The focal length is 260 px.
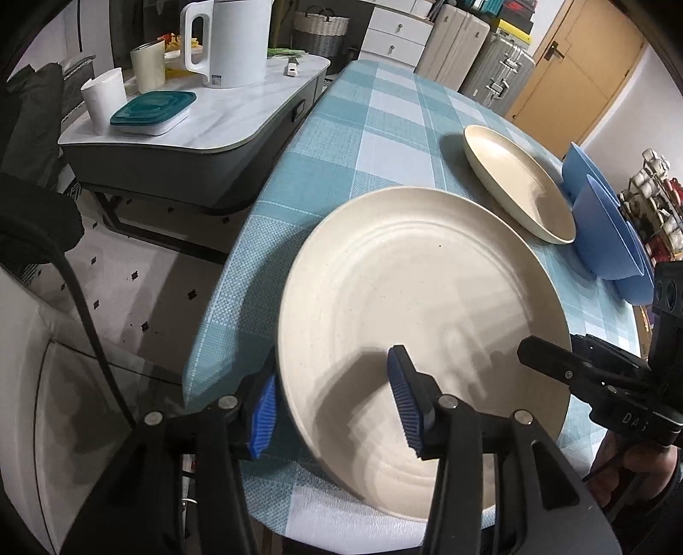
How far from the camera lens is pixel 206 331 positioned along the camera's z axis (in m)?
0.123

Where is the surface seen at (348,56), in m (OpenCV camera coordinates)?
(0.057, -1.422, 1.194)

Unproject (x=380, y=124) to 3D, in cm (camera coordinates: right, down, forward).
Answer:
(4.5, -17.7, 25.3)

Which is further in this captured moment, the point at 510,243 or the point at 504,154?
the point at 504,154

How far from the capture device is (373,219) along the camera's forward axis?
0.503 ft

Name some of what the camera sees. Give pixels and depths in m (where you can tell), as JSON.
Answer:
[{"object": "cream plate", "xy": [418, 307], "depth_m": 0.147}, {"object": "checked table", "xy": [375, 128], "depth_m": 0.246}, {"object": "white kettle", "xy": [231, 42]}, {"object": "low marble side table", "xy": [204, 124], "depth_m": 0.325}, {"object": "teal-lidded box", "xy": [150, 109], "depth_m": 0.275}]

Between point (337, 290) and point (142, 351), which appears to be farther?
point (142, 351)

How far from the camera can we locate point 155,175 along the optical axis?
34.6 centimetres

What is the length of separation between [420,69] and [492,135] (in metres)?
1.373

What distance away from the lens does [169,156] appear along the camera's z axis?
0.309m

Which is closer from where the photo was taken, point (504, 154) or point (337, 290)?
point (337, 290)

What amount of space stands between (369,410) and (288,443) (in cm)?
4.3

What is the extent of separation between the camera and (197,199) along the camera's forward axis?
1.277 ft

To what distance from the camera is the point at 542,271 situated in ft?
0.512

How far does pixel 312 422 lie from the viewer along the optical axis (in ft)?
0.313

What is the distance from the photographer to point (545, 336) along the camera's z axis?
149 mm

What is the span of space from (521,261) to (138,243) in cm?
81.5

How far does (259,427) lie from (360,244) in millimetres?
110
